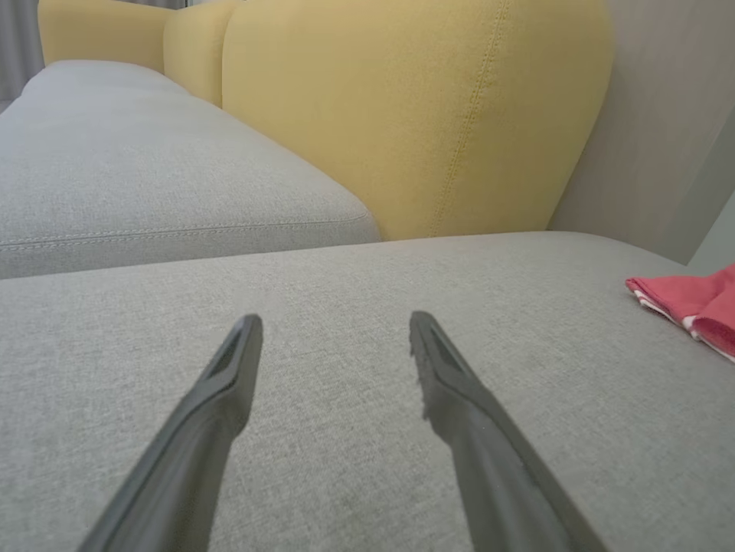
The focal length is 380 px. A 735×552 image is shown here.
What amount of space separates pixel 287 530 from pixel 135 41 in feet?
8.902

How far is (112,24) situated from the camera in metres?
1.940

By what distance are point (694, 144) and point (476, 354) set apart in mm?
583

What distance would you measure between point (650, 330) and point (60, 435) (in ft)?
1.146

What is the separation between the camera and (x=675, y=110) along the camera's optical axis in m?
0.570

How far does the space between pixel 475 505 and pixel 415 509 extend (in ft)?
0.217

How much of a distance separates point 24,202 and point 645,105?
825 millimetres

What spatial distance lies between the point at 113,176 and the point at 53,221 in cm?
9.9

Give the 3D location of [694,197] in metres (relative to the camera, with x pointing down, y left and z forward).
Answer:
(-0.116, -0.483, 0.581)

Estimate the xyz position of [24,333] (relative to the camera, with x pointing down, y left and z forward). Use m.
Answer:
(0.028, 0.165, 0.161)

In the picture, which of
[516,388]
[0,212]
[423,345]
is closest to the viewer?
[423,345]

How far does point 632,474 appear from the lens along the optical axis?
6.13 inches

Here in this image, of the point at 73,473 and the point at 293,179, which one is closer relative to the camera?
the point at 73,473

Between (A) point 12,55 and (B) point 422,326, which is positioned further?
(A) point 12,55

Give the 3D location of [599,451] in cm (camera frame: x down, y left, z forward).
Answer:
(7.5, -9.9, 16.3)

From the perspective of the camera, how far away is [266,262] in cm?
27.7

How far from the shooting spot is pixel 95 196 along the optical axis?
37.3 centimetres

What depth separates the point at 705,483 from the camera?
16.0cm

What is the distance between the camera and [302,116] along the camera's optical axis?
2.663 ft

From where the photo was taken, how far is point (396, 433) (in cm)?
14.9

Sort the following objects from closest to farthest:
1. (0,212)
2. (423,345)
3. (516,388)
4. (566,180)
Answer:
(423,345), (516,388), (0,212), (566,180)

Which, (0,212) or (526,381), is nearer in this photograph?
(526,381)

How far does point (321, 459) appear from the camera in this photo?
0.131 metres
